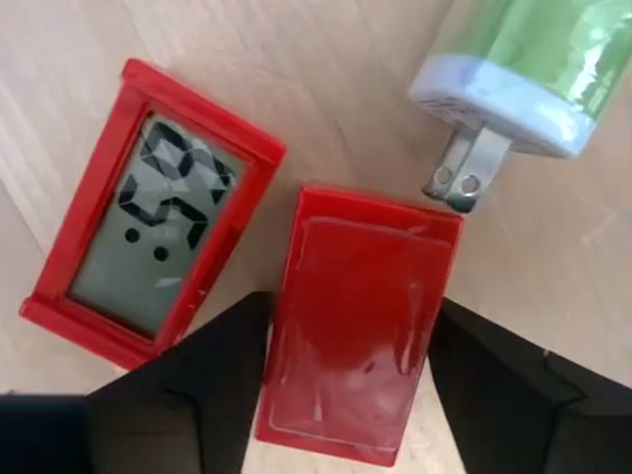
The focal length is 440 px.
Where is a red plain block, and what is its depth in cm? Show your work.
Location: (373, 244)
Edge pixels: (278, 310), (427, 341)
Span in pixels = √((427 - 278)² + (341 - 310)²) = 152 px
True span ≈ 3.2 cm
Depth = focal length · true span / span in pixels = 440 · 3.2 / 152 = 9.3 cm
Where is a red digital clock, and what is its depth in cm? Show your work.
Location: (182, 166)
Edge pixels: (86, 346), (209, 101)
Span in pixels = √((209 - 86)² + (346 - 101)²) = 274 px
True span ≈ 6.0 cm
Depth = focal length · true span / span in pixels = 440 · 6.0 / 274 = 9.6 cm
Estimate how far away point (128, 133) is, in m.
0.088
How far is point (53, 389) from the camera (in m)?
0.116
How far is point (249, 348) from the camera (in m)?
0.083
